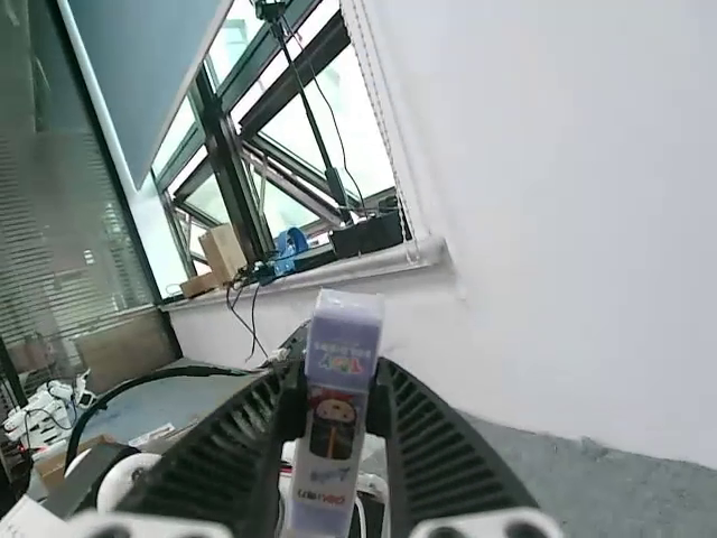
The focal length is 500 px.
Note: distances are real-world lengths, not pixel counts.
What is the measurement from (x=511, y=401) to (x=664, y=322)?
9.90 inches

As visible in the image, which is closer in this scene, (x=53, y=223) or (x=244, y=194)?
(x=244, y=194)

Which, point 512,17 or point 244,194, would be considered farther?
point 244,194

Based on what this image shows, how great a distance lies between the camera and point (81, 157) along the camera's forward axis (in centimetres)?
219.7

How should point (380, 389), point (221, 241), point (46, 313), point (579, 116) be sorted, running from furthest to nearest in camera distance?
1. point (46, 313)
2. point (221, 241)
3. point (579, 116)
4. point (380, 389)

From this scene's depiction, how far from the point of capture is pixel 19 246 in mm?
2035

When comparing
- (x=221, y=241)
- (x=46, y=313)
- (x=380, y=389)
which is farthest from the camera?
(x=46, y=313)

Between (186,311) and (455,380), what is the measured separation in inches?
53.18

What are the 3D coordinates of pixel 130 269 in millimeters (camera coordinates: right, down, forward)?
(-1053, -1, 2242)

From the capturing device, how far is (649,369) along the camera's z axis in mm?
501

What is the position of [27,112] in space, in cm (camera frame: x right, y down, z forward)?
(-142.5, -65.7, 210.8)

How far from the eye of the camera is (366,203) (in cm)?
113.2

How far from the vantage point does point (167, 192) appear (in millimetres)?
2272

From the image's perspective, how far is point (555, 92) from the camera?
18.96 inches

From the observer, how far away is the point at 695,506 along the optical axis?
0.410m

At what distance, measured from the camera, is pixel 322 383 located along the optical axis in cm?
12.3

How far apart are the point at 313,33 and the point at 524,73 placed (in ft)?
2.263

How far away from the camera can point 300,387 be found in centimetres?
11.9

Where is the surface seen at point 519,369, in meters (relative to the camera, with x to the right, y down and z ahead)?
(0.192, 0.127, 0.644)

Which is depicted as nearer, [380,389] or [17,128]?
[380,389]

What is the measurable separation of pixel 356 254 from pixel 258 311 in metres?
0.504

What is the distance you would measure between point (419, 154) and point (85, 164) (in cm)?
204.4

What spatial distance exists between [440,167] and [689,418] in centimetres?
37.5
